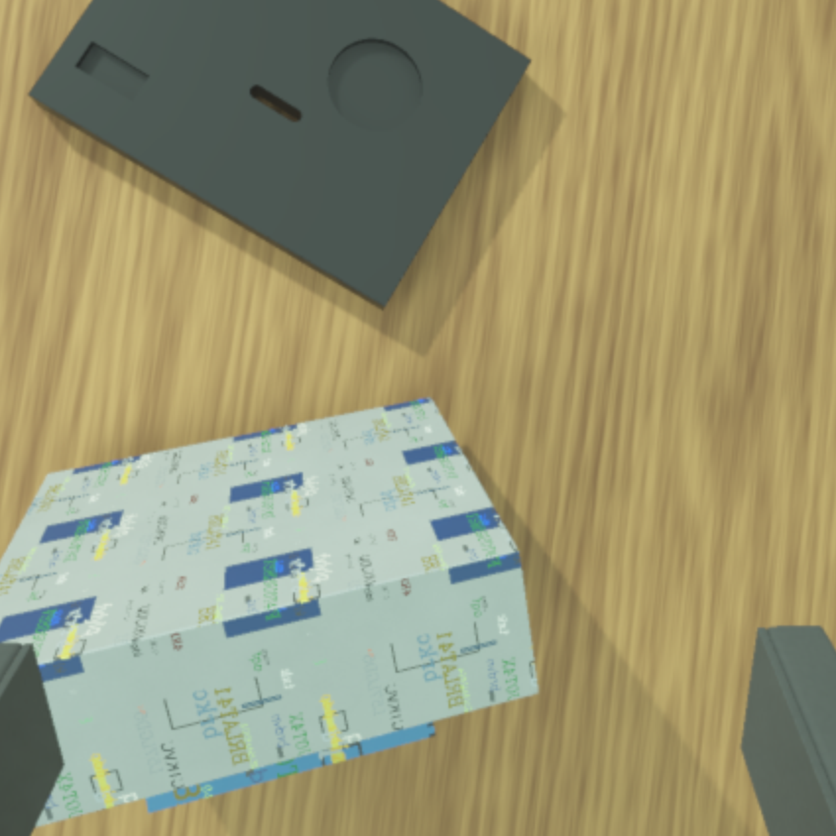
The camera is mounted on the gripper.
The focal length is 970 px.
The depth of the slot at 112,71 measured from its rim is 4 mm.
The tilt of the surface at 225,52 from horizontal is 0 degrees.
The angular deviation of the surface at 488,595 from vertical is 72 degrees.
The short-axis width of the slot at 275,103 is 6 mm.
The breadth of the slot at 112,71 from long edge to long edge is 13 mm.
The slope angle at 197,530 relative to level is 72 degrees.
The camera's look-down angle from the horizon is 84 degrees.
